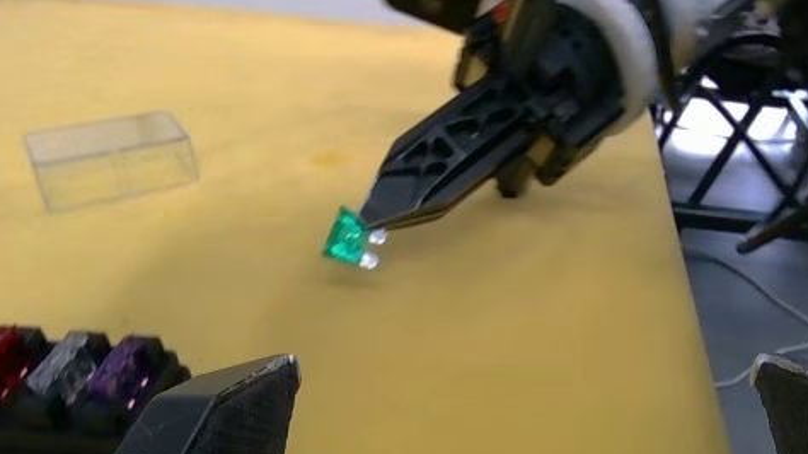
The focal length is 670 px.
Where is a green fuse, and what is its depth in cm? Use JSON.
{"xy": [346, 238], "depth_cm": 23.1}
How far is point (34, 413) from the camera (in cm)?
16.1
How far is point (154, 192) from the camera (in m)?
0.306
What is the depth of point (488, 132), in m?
0.245
